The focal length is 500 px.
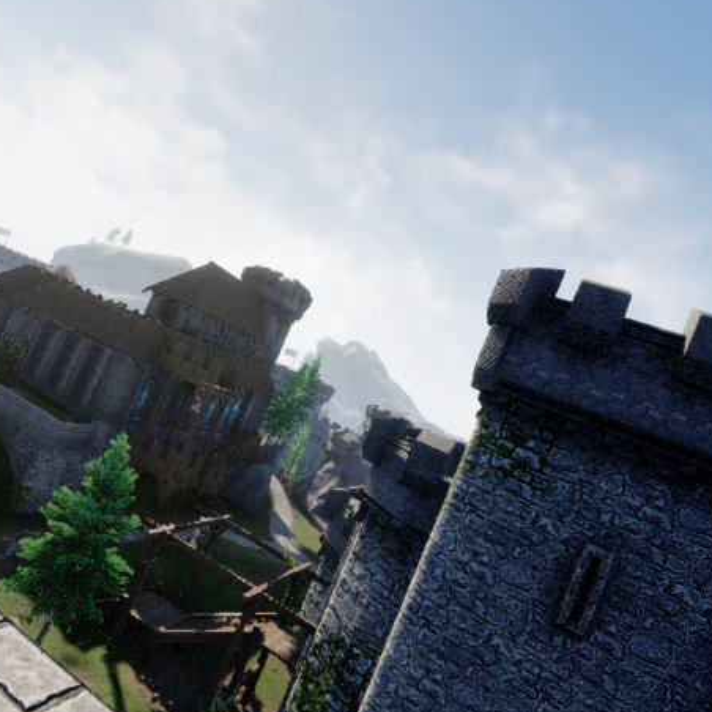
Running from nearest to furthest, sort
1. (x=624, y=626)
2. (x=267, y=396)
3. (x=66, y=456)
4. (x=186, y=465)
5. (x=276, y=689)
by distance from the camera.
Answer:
(x=624, y=626), (x=276, y=689), (x=66, y=456), (x=186, y=465), (x=267, y=396)

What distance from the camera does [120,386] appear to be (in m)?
40.5

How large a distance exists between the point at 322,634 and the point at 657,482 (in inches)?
583

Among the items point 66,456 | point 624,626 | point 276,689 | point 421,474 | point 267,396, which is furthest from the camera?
point 267,396

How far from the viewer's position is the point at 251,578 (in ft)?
138

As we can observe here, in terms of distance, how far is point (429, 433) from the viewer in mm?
20179

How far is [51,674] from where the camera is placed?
1541 millimetres

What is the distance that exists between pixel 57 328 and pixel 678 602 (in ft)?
150

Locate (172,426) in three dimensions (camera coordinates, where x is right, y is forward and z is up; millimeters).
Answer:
(-16278, 43647, -6247)

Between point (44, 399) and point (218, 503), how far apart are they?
19.1m

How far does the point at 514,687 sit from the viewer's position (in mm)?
14071

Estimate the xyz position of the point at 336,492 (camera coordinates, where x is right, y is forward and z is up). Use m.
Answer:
(-1.43, 34.40, -9.37)

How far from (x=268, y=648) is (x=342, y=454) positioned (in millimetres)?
54478

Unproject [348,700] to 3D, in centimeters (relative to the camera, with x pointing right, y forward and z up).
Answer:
(-32, 1920, -1317)

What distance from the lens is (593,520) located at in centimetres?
1434

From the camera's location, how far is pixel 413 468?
63.0 feet

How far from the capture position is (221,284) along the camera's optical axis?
55692 mm

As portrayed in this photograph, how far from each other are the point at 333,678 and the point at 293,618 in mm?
3758

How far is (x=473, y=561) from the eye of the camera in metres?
15.0

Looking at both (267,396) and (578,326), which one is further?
(267,396)

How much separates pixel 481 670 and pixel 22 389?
4052cm

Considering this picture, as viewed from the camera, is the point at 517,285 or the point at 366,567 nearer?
the point at 517,285
